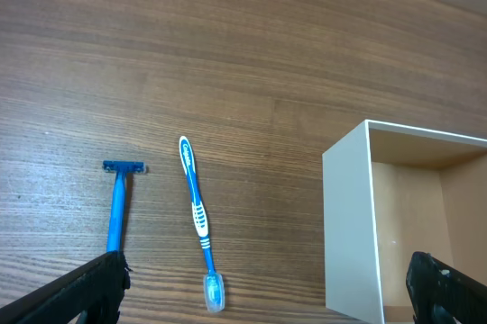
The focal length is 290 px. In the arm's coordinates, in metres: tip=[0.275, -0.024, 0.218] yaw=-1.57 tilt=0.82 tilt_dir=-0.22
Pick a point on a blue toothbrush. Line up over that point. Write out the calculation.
Blue toothbrush: at (212, 278)
Going straight down, the gripper lands at: (215, 265)
Error right in the image ≈ -0.003 m
Error up in the image ≈ -0.012 m
Image right, in the arm's axes = (cos(yaw), sin(yaw)) = (cos(-1.57), sin(-1.57)) = (0.001, -1.000)
Image up, in the arm's axes = (-sin(yaw), cos(yaw)) = (1.000, 0.001)
Move = error right · image right + error up · image up = -0.003 · (0.001, -1.000) + (-0.012) · (1.000, 0.001) = (-0.012, 0.003) m
New position = tip + move = (0.275, -0.024) + (-0.012, 0.003) = (0.263, -0.021) m
Length of the move = √((-0.012)² + 0.003²) = 0.012 m
Lined up to begin with (within 0.02 m)? 0.012 < 0.02, so yes
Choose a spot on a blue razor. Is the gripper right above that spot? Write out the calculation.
Blue razor: at (120, 166)
Going straight down, the gripper lands at: (215, 265)
Error right in the image ≈ -0.106 m
Error up in the image ≈ 0.096 m
Image right, in the arm's axes = (cos(yaw), sin(yaw)) = (cos(-1.57), sin(-1.57)) = (0.001, -1.000)
Image up, in the arm's axes = (-sin(yaw), cos(yaw)) = (1.000, 0.001)
Move = error right · image right + error up · image up = -0.106 · (0.001, -1.000) + 0.096 · (1.000, 0.001) = (0.096, 0.106) m
New position = tip + move = (0.275, -0.024) + (0.096, 0.106) = (0.371, 0.082) m
Length of the move = √(0.096² + 0.106²) = 0.143 m
Lined up (within 0.02 m)? 0.143 ≥ 0.02, so no
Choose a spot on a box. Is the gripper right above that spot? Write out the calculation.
Box: at (423, 194)
Going straight down, the gripper lands at: (215, 265)
Error right in the image ≈ 0.275 m
Error up in the image ≈ 0.096 m
Image right, in the arm's axes = (cos(yaw), sin(yaw)) = (cos(-1.57), sin(-1.57)) = (0.001, -1.000)
Image up, in the arm's axes = (-sin(yaw), cos(yaw)) = (1.000, 0.001)
Move = error right · image right + error up · image up = 0.275 · (0.001, -1.000) + 0.096 · (1.000, 0.001) = (0.096, -0.275) m
New position = tip + move = (0.275, -0.024) + (0.096, -0.275) = (0.371, -0.299) m
Length of the move = √(0.096² + (-0.275)²) = 0.291 m
Lined up (within 0.02 m)? 0.291 ≥ 0.02, so no
